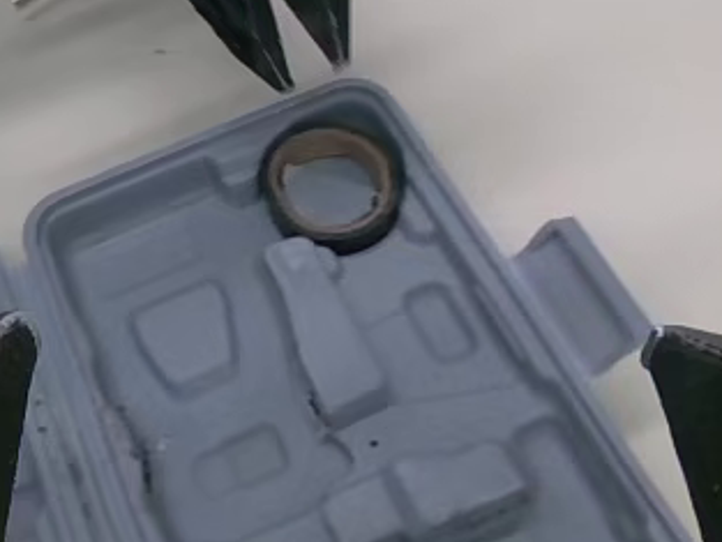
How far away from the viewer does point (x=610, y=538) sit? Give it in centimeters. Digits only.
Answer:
22.7
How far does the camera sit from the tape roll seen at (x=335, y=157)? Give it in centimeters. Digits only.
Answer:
28.0
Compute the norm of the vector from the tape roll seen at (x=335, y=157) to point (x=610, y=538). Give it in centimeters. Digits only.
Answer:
13.3
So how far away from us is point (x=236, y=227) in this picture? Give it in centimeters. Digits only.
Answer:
27.4
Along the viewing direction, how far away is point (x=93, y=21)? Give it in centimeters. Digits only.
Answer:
32.6
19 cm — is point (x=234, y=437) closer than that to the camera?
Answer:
no
